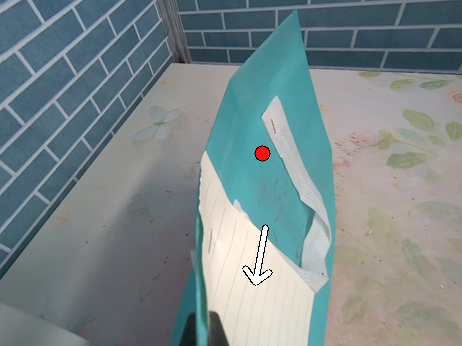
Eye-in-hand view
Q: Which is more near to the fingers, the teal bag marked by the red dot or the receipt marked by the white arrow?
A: the receipt
